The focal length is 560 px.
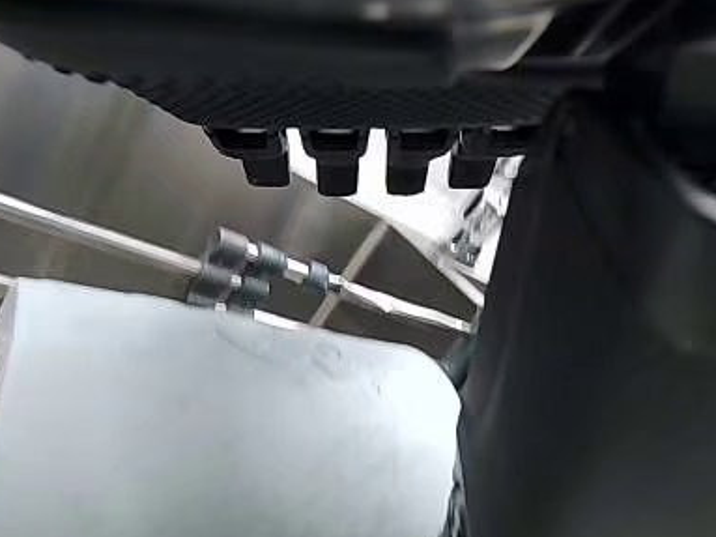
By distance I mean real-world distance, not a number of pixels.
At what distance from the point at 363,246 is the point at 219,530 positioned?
0.411m

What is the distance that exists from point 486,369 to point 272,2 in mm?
46

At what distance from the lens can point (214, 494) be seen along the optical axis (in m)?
0.115

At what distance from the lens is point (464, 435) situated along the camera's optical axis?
76mm

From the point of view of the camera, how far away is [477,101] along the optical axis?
67 mm

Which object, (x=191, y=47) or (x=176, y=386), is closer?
(x=191, y=47)

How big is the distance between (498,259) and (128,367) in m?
0.088

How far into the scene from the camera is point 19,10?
52mm

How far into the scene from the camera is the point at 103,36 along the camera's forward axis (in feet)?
0.177

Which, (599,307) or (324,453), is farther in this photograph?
(324,453)

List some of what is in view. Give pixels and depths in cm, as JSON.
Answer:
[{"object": "pale grey cup", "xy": [186, 459], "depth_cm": 11.5}]

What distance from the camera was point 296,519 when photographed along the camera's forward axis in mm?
123

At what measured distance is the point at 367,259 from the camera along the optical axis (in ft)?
1.671

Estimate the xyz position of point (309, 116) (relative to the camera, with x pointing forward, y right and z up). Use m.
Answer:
(0.077, -0.007, 0.021)

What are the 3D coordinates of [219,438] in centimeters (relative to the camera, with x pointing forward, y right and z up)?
(12.0, -3.0, -3.7)

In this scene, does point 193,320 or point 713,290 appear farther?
point 193,320

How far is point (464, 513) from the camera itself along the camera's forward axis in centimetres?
7.8

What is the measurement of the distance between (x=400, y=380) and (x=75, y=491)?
0.084 metres
